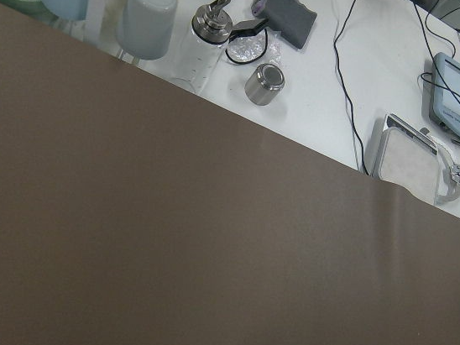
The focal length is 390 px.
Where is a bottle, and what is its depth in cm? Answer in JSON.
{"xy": [203, 44], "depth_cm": 50.5}
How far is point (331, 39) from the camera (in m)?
0.854
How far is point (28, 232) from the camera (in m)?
0.380
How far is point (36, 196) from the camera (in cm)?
39.4
